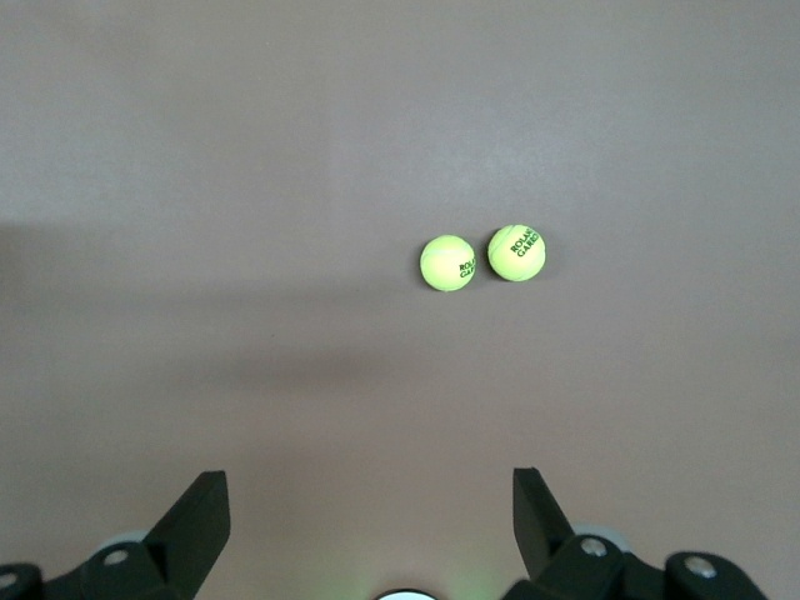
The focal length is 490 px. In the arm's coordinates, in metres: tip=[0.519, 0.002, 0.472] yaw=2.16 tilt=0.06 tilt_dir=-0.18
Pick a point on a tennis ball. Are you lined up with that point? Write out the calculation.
Tennis ball: at (448, 256)
Where the gripper would land: (406, 288)
Offset right in the image: about 0.051 m
Offset up in the image: about 0.045 m
Image right, in the arm's axes = (cos(yaw), sin(yaw)) = (cos(2.16), sin(2.16)) = (-0.556, 0.831)
Image up, in the arm's axes = (-sin(yaw), cos(yaw)) = (-0.831, -0.556)
Move = offset right * image right + offset up * image up = 0.051 * (-0.556, 0.831) + 0.045 * (-0.831, -0.556) = (-0.066, 0.017) m
Goal = tip + move = (0.519, 0.002) + (-0.066, 0.017) = (0.453, 0.019) m
Distance to move = sqrt((-0.066)^2 + 0.017^2) = 0.068 m
Lined up (within 0.02 m)? 0.068 >= 0.02, so no
